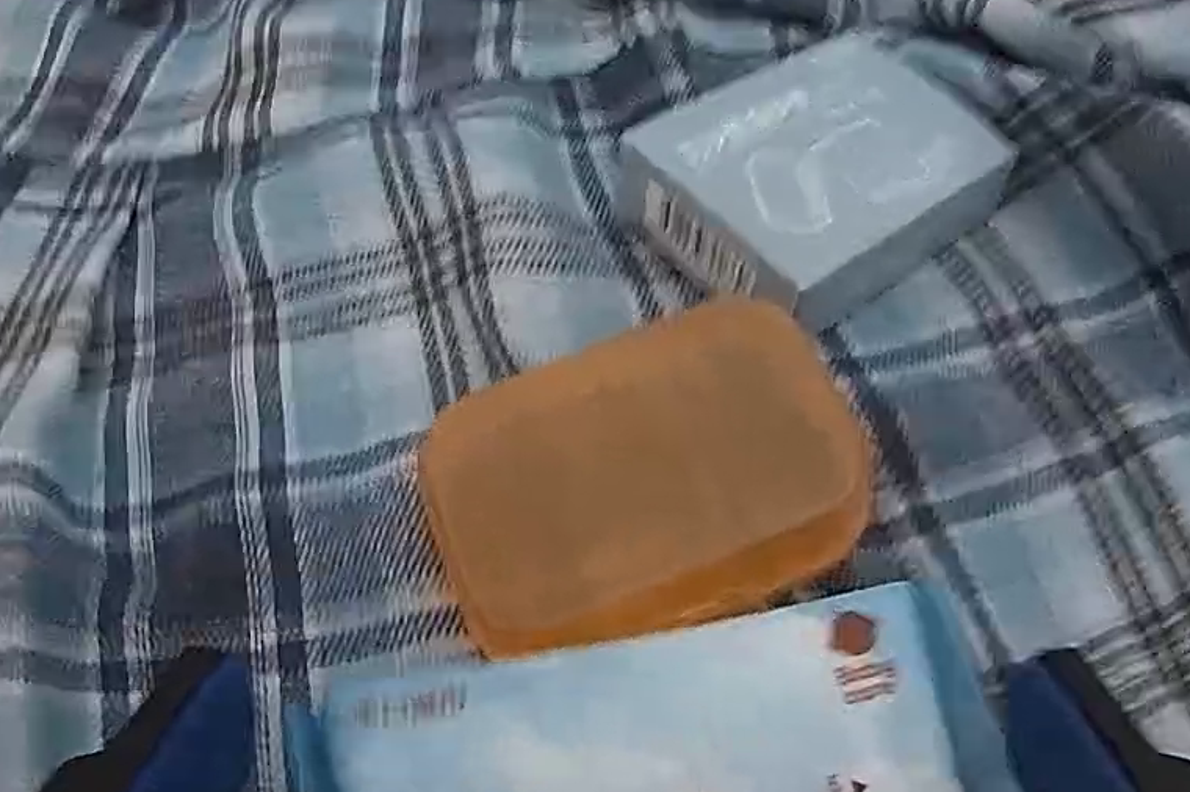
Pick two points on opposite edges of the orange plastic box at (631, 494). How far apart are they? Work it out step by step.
True size ~ 5.9 cm
Edges: (439, 569), (852, 408)
Apparent size = sqrt((852 - 439)**2 + (569 - 408)**2) = 443 px
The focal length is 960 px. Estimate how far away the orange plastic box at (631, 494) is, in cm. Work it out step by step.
Distance = focal length * true size / apparent size = 960 * 5.9 / 443 = 12.8 cm
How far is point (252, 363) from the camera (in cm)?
16.0
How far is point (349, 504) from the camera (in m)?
0.144
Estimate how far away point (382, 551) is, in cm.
14.0
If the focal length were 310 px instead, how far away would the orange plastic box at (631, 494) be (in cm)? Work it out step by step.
Distance = focal length * true size / apparent size = 310 * 5.9 / 443 = 4.1 cm
